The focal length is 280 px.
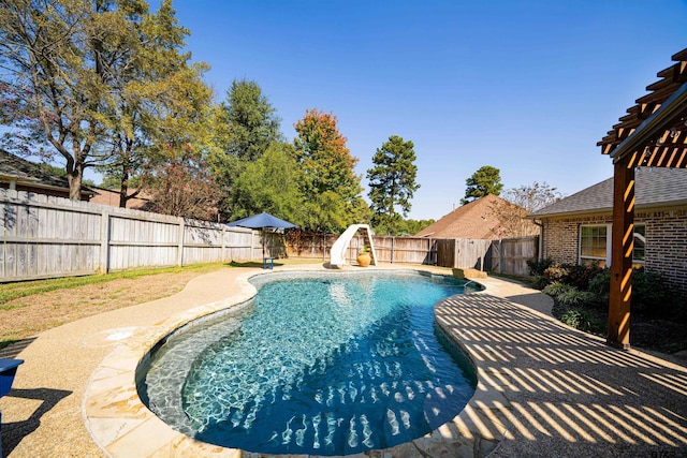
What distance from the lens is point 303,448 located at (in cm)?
260

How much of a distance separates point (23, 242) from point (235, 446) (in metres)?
7.52

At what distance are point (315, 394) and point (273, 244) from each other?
15917 mm

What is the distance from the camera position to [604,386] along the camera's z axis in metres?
3.10

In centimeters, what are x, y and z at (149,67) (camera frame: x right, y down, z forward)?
(-842, -704, 1220)

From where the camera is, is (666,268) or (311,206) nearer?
(666,268)

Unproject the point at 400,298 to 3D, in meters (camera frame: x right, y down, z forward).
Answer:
(1.85, 2.24, 9.02)

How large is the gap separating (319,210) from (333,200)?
1.35m

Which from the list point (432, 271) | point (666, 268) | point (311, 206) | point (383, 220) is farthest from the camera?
point (383, 220)

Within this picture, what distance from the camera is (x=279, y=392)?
140 inches

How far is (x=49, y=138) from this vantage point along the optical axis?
10.6 meters

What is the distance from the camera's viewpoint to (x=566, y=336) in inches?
193

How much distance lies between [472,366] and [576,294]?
19.1ft

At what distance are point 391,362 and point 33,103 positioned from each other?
599 inches

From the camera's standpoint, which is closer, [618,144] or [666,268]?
[618,144]

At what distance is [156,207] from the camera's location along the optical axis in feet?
47.0

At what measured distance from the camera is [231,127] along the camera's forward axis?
2425cm

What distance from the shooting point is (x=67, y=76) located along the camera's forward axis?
959cm

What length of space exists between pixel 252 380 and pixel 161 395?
105 centimetres

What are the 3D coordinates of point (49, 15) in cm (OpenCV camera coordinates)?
(-947, -689, 905)

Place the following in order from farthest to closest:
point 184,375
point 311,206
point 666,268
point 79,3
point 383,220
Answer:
point 383,220 → point 311,206 → point 79,3 → point 666,268 → point 184,375

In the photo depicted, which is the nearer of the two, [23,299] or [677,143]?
[677,143]

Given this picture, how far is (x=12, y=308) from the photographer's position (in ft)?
16.0
